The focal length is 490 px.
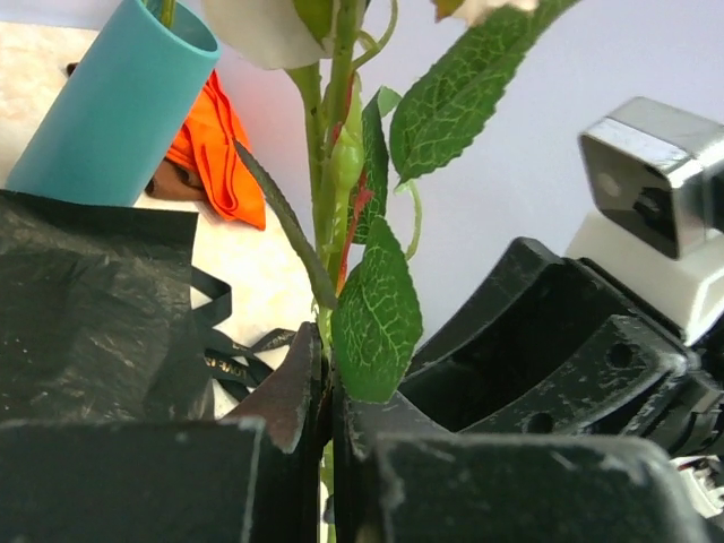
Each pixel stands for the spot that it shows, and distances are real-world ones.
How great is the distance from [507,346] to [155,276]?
0.340 meters

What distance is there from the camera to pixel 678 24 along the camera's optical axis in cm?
58.8

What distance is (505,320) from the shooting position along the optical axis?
19.5 centimetres

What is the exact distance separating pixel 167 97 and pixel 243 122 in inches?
16.67

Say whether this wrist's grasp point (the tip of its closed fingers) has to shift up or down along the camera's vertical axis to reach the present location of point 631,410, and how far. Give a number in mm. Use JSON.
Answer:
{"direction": "down", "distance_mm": 23}

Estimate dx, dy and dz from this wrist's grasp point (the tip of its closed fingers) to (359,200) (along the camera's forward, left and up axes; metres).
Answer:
(-0.037, -0.010, 0.035)

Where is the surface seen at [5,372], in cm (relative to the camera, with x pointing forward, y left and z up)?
(31.1, 24.2, -6.9)

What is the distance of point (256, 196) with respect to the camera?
64.9cm

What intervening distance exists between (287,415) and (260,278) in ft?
1.735

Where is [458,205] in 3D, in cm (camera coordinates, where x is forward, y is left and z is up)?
(73.0, -14.0, 9.7)

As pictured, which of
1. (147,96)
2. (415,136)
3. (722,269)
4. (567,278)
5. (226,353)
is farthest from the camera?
(226,353)

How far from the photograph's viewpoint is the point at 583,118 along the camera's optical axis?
653 mm

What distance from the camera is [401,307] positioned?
4.13 inches

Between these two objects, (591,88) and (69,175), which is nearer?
(69,175)

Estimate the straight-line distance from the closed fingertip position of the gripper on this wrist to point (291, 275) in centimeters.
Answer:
51.5

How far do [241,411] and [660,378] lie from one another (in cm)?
13.0

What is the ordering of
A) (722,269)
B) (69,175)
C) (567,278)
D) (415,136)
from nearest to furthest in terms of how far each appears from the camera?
(415,136) < (722,269) < (567,278) < (69,175)

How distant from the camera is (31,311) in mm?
346

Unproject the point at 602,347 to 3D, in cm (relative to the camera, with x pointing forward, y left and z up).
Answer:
(16.0, -7.6, -2.4)

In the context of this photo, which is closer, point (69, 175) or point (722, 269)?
point (722, 269)

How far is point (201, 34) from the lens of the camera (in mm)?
369

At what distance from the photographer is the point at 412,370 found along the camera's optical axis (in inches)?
7.82

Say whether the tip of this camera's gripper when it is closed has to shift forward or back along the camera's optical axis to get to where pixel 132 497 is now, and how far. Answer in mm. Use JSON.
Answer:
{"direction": "back", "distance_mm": 113}

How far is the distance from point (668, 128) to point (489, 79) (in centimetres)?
8.6

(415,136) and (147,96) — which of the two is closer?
(415,136)

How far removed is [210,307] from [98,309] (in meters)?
0.125

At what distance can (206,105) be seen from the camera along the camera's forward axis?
63.6cm
